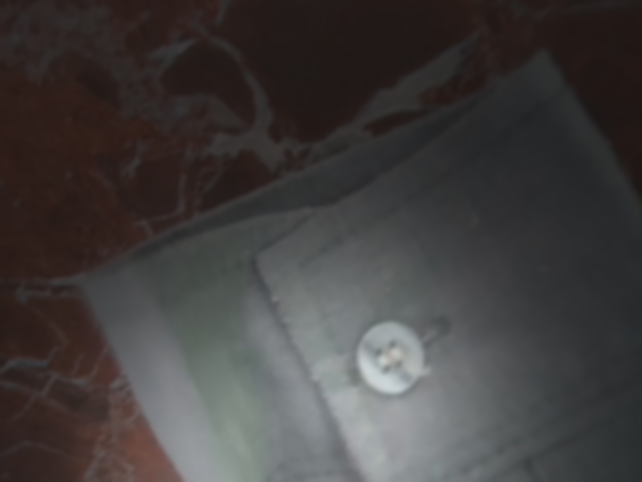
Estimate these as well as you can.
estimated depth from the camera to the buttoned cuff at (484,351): 8.8 cm.
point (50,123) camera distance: 10.5 cm.
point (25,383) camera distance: 10.0 cm.
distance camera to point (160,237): 10.0 cm.
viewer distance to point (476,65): 9.9 cm.
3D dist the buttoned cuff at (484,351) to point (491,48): 5.5 cm.
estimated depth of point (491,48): 9.9 cm.
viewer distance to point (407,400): 8.6 cm.
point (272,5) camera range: 10.3 cm.
